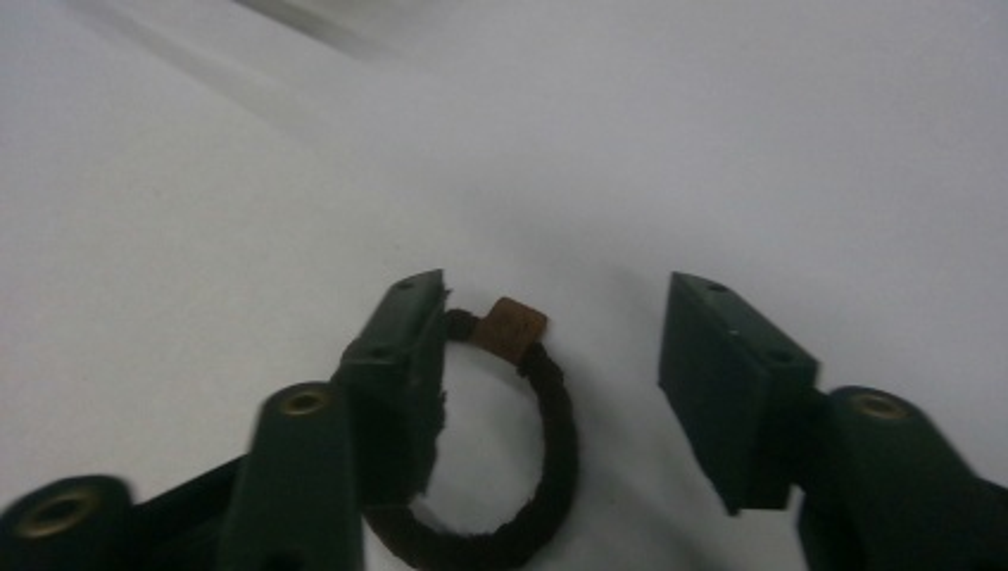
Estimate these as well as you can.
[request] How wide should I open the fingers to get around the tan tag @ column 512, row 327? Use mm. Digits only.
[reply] 14
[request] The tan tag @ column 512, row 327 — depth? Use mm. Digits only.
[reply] 135
